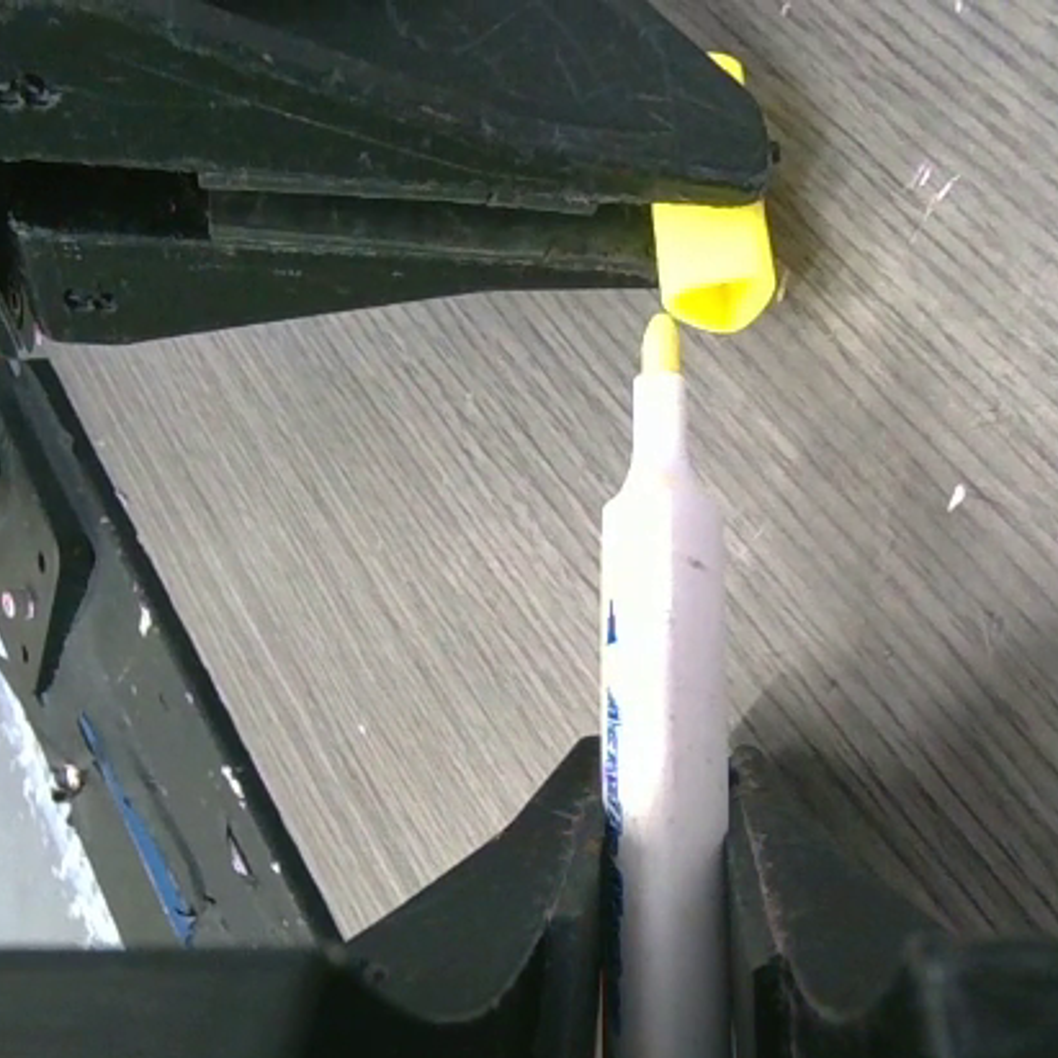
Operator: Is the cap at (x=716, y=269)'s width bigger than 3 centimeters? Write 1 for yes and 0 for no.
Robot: 0
